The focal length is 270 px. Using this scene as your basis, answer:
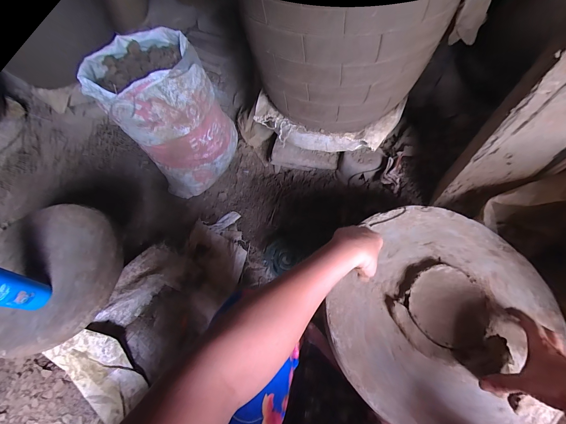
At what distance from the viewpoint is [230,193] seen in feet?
3.009

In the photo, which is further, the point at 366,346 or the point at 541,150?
the point at 541,150

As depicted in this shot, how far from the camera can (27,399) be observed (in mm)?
595

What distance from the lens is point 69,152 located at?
0.967 metres

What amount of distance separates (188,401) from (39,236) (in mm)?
632

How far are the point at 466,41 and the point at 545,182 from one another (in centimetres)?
54.9

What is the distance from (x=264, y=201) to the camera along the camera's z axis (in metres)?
0.867

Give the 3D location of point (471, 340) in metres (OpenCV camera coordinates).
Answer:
(0.272, 0.186, 0.388)

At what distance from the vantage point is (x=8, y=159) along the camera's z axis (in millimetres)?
881

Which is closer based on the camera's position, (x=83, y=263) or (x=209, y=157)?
(x=83, y=263)

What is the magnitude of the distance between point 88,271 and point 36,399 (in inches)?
12.60

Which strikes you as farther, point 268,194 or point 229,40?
point 229,40

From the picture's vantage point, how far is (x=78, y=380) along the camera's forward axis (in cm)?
61.6

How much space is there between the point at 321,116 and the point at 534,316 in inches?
20.42

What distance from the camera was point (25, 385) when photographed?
59.9 cm

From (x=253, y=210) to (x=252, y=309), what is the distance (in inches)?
24.95

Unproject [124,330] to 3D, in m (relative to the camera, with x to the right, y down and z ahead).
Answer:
(-0.408, 0.304, 0.690)

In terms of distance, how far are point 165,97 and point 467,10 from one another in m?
0.826

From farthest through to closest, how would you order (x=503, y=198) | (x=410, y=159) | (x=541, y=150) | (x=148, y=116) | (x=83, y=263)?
(x=410, y=159), (x=148, y=116), (x=83, y=263), (x=503, y=198), (x=541, y=150)

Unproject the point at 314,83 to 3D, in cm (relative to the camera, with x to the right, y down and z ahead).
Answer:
(6.1, -25.0, 52.1)

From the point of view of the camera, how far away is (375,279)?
17.51 inches

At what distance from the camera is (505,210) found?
55.9 centimetres

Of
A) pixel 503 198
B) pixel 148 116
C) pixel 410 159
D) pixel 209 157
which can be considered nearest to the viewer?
pixel 503 198
